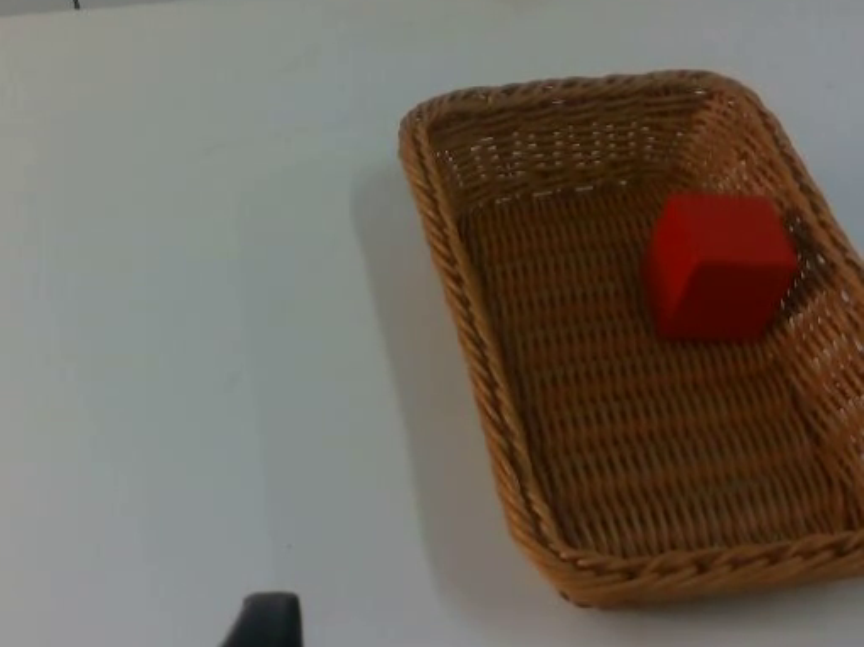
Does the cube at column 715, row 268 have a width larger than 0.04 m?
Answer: Yes
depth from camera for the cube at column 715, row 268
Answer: Approximately 0.474 m.
